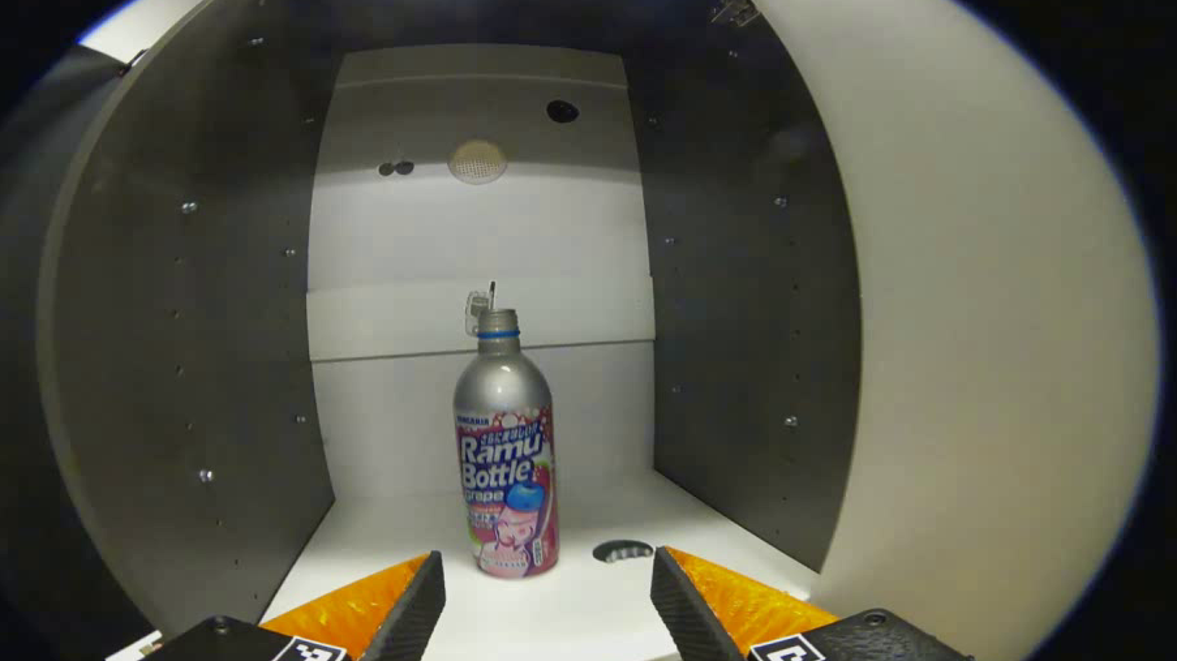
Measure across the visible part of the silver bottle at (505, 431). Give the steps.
Real size ~ 5.5 cm
Endpoints: (456, 434), (552, 429)
Apparent size = sqrt((552 - 456)**2 + (434 - 429)**2) = 96 px
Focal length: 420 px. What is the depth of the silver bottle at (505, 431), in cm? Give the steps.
Distance from the camera = focal length * real size / apparent size = 420 * 5.5 / 96 = 24.1 cm
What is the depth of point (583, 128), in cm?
37.6
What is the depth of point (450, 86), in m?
0.34
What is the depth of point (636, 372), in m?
0.41
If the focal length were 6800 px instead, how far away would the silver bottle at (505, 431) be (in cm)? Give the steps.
Distance from the camera = focal length * real size / apparent size = 6800 * 5.5 / 96 = 389.6 cm
